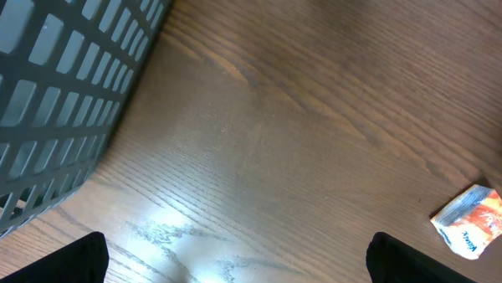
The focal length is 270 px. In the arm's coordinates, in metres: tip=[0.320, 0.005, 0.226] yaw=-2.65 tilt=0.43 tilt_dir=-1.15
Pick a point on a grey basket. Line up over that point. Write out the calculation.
Grey basket: at (56, 50)
Spot straight below the gripper: (228, 173)
Offset right in the picture ≈ -0.096 m
Offset up in the picture ≈ 0.087 m
Picture right, in the arm's axes = (cos(yaw), sin(yaw)) = (cos(-2.65), sin(-2.65)) = (-0.882, -0.472)
Picture up, in the arm's axes = (-sin(yaw), cos(yaw)) = (0.472, -0.882)
Move = offset right × picture right + offset up × picture up = -0.096 × (-0.882, -0.472) + 0.087 × (0.472, -0.882) = (0.126, -0.031) m
Target = tip + move = (0.320, 0.005) + (0.126, -0.031) = (0.446, -0.026) m
Length of the move = √(0.126² + (-0.031)²) = 0.130 m
Lined up before the move (within 0.02 m)? 0.130 ≥ 0.02, so no
